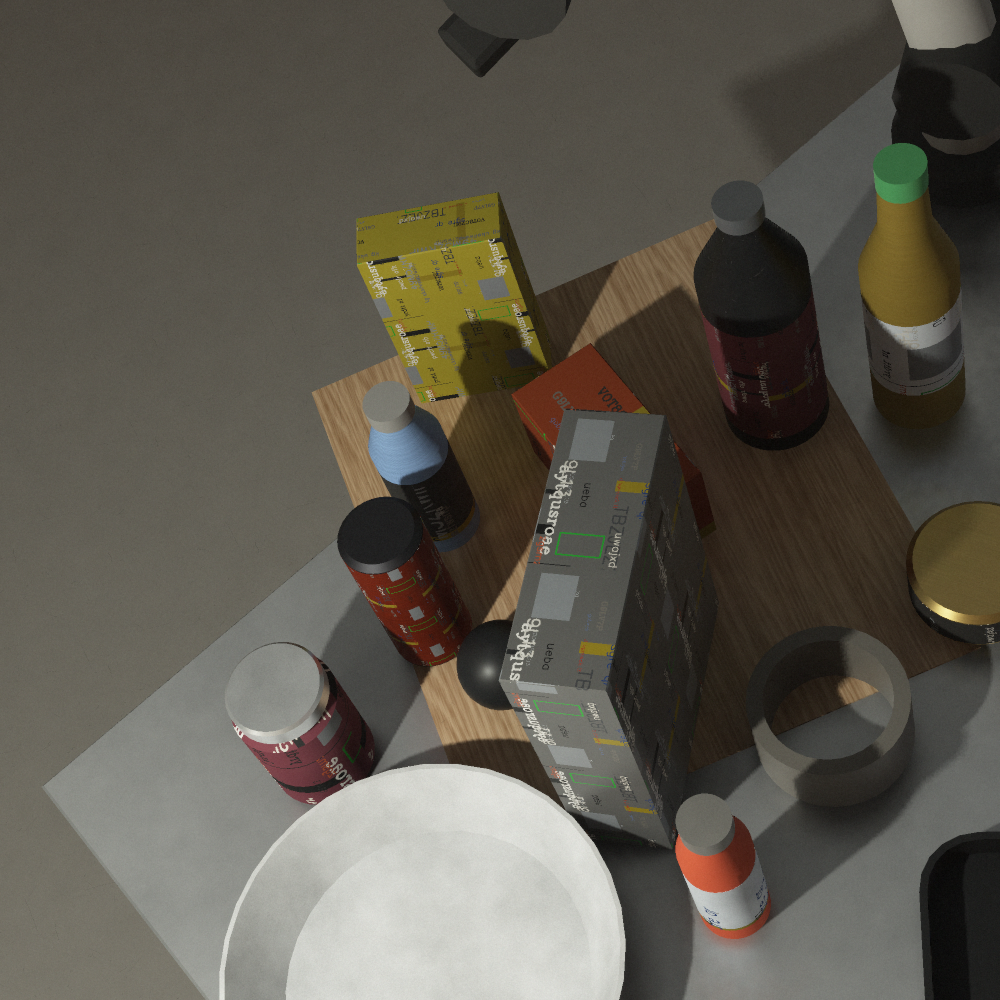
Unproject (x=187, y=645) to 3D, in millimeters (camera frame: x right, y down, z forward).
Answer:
(-365, 170, 2300)

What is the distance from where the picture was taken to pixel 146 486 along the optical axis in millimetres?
2432

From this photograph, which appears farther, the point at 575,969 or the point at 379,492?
the point at 379,492

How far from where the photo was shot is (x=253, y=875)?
3.860ft

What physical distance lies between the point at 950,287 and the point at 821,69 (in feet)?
4.70

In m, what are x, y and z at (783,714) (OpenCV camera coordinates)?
(0.173, 0.131, 1.202)

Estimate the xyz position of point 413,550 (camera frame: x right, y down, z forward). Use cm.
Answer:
(-5.1, 3.0, 116.6)

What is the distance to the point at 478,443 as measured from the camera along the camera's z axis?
135.5 cm

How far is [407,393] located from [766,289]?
0.23 meters

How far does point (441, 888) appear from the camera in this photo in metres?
1.19

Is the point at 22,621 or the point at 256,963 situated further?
the point at 22,621

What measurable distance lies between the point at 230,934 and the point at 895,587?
45.7cm

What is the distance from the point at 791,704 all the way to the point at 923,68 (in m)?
0.42

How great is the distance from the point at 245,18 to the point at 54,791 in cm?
176.6

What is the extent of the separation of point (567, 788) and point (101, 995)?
3.743ft

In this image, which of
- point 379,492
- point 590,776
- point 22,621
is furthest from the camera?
point 22,621

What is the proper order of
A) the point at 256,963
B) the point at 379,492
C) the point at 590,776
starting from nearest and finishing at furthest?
the point at 590,776, the point at 256,963, the point at 379,492

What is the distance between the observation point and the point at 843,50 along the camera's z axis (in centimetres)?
253.9

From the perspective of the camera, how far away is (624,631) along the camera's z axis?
101.5cm

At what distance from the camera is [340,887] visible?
3.952ft

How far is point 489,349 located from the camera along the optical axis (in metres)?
1.33

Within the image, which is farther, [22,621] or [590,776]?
[22,621]

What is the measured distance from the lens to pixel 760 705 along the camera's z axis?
1156 millimetres
